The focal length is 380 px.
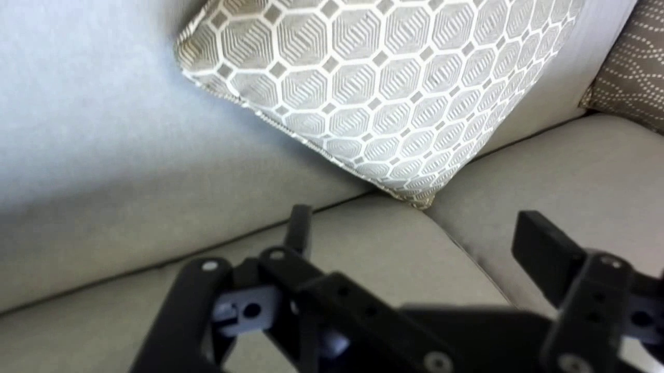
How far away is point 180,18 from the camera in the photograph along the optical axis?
0.342 metres

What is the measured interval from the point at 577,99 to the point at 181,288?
3.536 feet

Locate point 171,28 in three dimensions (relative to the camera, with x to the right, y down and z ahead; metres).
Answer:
(-0.146, -0.142, 0.342)

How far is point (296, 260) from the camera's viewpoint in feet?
0.373

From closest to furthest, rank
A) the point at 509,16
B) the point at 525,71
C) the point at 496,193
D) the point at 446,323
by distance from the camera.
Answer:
the point at 446,323, the point at 509,16, the point at 525,71, the point at 496,193

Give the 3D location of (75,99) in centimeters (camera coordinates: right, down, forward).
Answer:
(-21.9, -7.3, 32.1)

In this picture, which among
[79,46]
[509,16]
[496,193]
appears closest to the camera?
[79,46]

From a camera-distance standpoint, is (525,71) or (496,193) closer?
(525,71)

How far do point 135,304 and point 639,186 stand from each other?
82.6 centimetres

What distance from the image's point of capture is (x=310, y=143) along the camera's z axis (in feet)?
1.305

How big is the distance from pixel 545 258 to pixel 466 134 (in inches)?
13.59

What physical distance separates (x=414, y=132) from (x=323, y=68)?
0.429 feet

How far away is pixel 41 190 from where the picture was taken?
33.7cm

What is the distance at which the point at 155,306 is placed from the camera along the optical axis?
388 millimetres

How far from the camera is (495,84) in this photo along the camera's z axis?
16.75 inches

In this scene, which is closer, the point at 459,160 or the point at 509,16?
the point at 509,16

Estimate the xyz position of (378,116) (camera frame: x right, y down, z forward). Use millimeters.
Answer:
(43, -69, 377)

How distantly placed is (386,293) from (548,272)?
1.087 ft

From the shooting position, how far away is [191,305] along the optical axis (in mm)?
92

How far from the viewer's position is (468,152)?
502mm

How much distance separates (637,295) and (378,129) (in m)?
0.297

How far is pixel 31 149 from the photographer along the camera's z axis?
0.319 m

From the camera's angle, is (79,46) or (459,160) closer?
(79,46)
